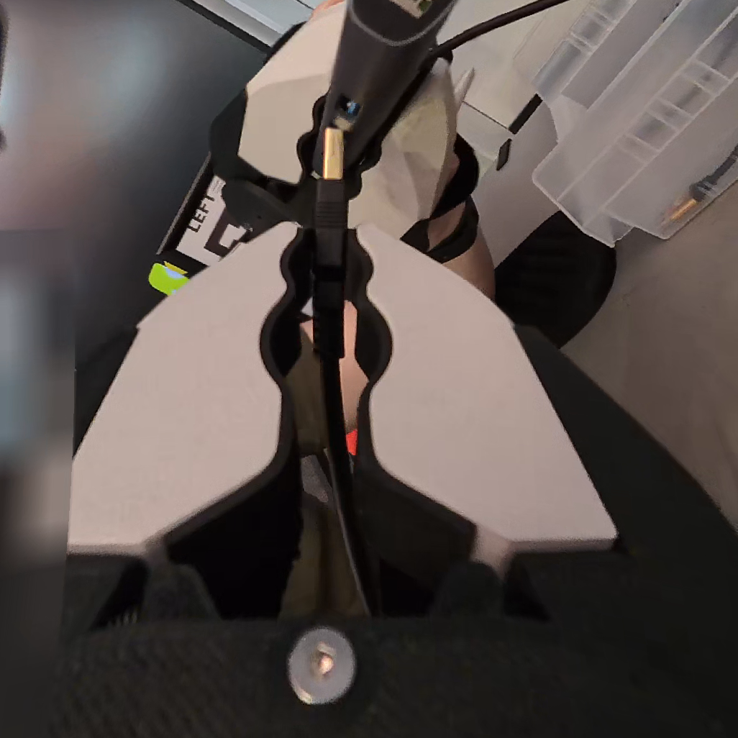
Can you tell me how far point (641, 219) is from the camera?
353mm

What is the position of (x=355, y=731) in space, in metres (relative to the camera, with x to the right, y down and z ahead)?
(-0.001, 0.028, 0.053)

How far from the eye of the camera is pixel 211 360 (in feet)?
0.29

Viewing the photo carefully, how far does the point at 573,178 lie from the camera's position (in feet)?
1.08

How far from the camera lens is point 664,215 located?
35.2cm

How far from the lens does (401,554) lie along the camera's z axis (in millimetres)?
78

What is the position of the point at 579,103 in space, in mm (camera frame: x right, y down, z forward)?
(182, -232, 481)

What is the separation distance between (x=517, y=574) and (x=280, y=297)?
57mm

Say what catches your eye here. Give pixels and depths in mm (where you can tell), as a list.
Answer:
- gold plug (333, 155): 130 mm
- black USB cable (329, 249)
- hub (395, 20): 80 mm

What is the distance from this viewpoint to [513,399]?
0.282ft

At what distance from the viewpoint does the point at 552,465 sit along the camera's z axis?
78 millimetres

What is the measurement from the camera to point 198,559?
7.1 cm
